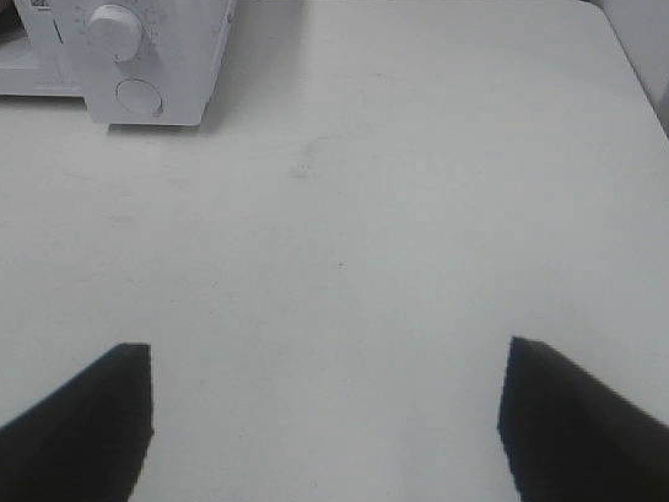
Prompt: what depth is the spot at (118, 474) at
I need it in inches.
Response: Approximately 4.0 in

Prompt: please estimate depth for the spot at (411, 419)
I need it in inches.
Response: Approximately 14.7 in

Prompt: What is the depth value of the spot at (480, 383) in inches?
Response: Approximately 15.3 in

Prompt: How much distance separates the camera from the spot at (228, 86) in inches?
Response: Approximately 22.7 in

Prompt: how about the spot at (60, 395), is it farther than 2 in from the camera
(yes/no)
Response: Yes

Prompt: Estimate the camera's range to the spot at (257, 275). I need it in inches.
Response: Approximately 17.3 in

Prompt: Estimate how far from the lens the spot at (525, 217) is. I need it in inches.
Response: Approximately 18.8 in

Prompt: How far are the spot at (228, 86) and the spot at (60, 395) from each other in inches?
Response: Approximately 20.4 in

